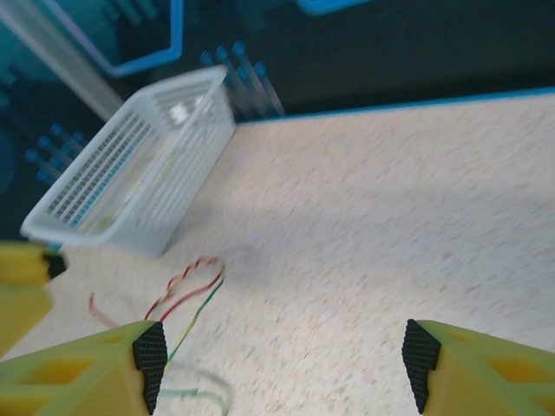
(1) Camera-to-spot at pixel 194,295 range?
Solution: About 42.1 cm.
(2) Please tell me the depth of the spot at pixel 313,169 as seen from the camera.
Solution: About 46.5 cm.
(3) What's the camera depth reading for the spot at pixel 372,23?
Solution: About 41.1 cm.
